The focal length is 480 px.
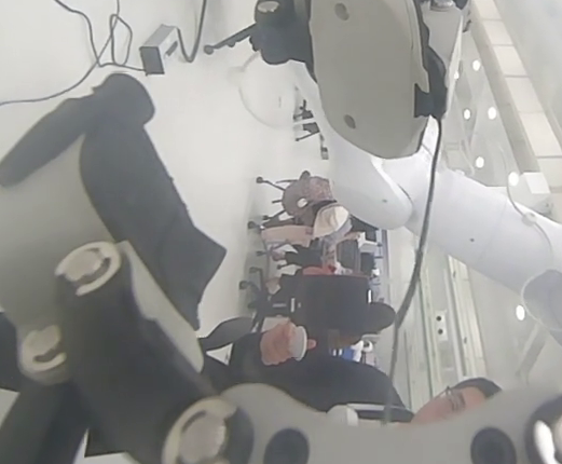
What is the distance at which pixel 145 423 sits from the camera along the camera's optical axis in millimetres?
80

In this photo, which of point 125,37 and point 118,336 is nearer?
point 118,336

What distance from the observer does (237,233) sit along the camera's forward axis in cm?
381.5

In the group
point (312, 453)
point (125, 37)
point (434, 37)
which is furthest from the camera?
point (125, 37)

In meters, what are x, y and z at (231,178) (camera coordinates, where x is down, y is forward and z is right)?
(-0.395, 3.454, -0.301)

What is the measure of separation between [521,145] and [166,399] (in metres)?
6.402

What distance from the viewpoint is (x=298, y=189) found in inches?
183.82

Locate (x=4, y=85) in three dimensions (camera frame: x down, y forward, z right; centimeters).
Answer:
(-41.0, 143.3, -70.2)

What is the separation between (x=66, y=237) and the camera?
93 mm

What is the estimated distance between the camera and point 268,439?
7.3 cm

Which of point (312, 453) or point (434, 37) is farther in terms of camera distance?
point (434, 37)

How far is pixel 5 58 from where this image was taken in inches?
55.63

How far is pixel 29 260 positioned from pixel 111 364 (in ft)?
0.080

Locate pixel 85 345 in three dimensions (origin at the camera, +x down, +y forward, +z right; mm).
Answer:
(14, 84, -26)

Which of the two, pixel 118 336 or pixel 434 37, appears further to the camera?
pixel 434 37

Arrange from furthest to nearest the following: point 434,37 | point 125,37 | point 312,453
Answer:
1. point 125,37
2. point 434,37
3. point 312,453

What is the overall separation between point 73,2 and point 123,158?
1.822 meters

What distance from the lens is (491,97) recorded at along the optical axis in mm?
6020

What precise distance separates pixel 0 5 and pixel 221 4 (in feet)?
5.681

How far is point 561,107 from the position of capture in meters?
5.274

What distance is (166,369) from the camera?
0.274ft

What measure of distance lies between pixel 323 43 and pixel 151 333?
100 mm
